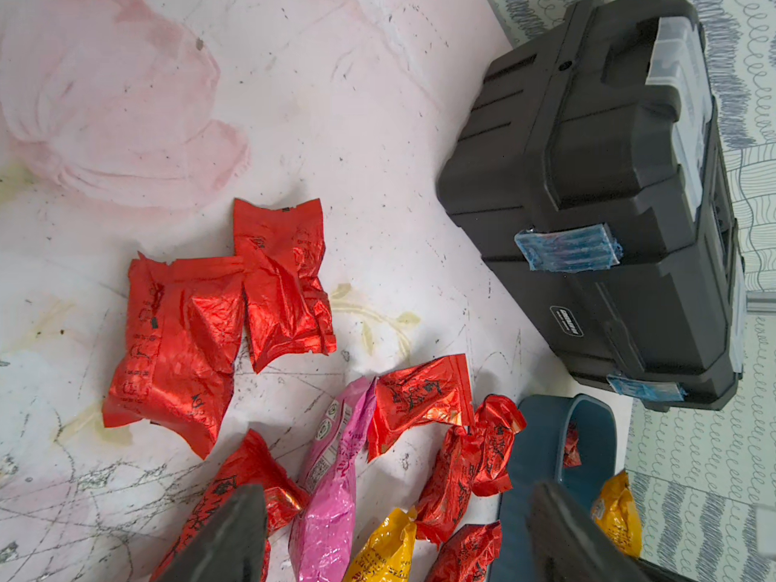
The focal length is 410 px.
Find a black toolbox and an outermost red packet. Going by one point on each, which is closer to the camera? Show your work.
Black toolbox: pixel (569, 155), depth ≈ 28.1 cm
Outermost red packet: pixel (185, 299), depth ≈ 19.9 cm
Depths: 19.9 < 28.1
Closer to the camera: outermost red packet
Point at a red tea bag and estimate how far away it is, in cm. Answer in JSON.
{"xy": [279, 238], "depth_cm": 24.4}
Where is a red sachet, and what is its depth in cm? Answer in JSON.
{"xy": [456, 576], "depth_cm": 34.4}
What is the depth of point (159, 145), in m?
0.220
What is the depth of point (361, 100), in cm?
31.7
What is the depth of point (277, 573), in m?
0.263
